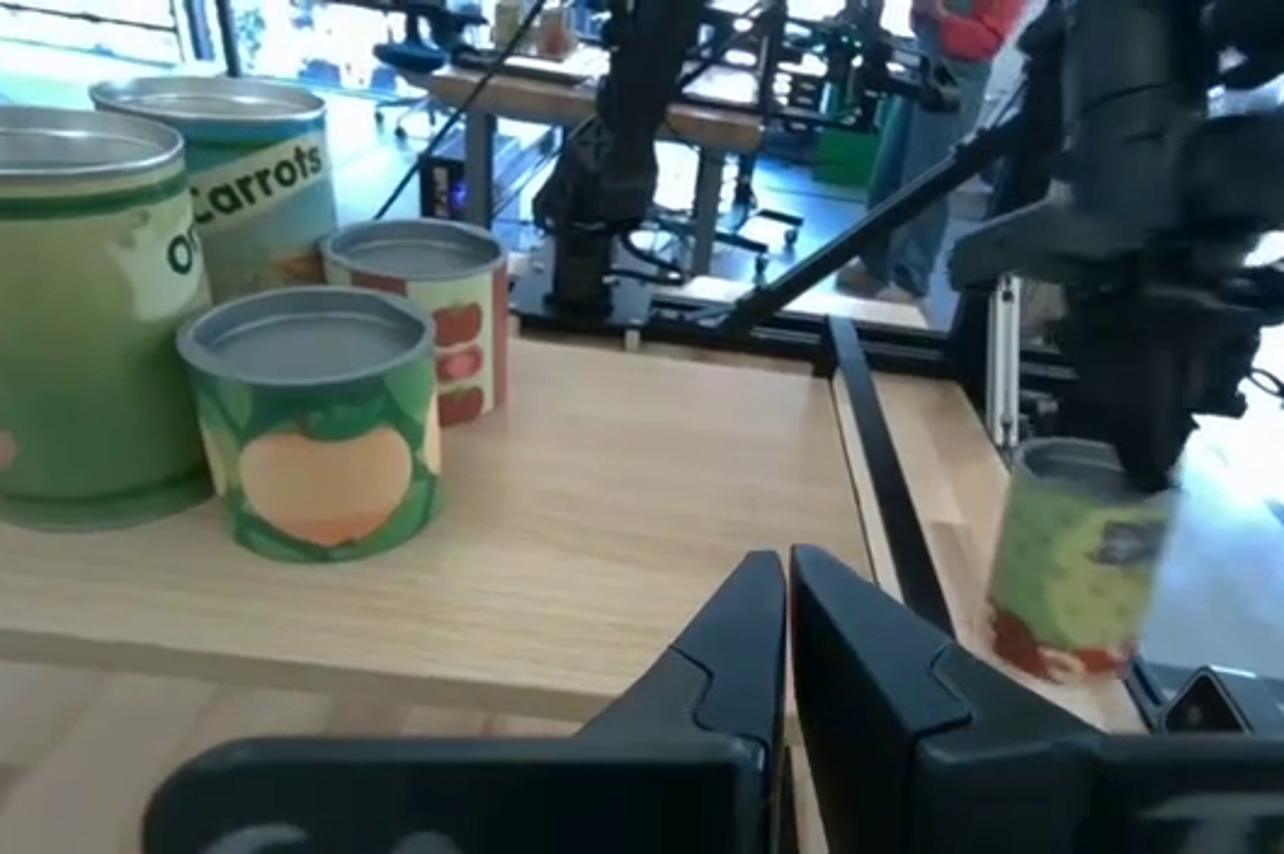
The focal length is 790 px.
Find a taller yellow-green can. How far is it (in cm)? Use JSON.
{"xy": [66, 289], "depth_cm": 18.7}
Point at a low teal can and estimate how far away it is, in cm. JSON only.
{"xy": [251, 122], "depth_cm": 23.8}
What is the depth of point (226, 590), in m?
0.212
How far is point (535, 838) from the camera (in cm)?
3.7
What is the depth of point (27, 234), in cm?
17.7
